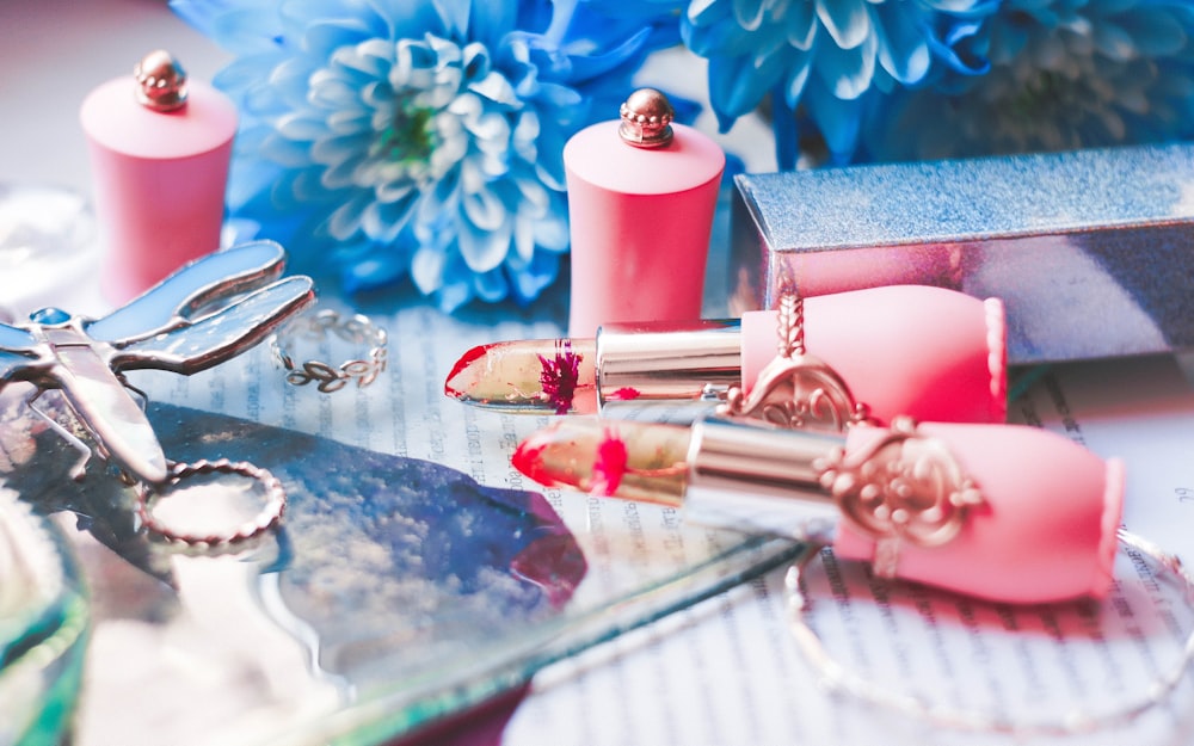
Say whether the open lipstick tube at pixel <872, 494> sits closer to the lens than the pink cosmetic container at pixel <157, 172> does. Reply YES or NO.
YES.
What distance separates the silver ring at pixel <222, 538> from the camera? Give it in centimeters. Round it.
The camera is 25 centimeters from the silver ring at pixel <222, 538>.
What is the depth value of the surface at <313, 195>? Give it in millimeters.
The depth is 293 millimeters.
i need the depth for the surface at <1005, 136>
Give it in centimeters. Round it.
The surface at <1005, 136> sits about 31 centimeters away.
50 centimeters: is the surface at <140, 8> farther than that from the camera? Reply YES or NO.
NO.
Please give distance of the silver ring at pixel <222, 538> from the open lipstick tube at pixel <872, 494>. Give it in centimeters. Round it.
approx 9 centimeters
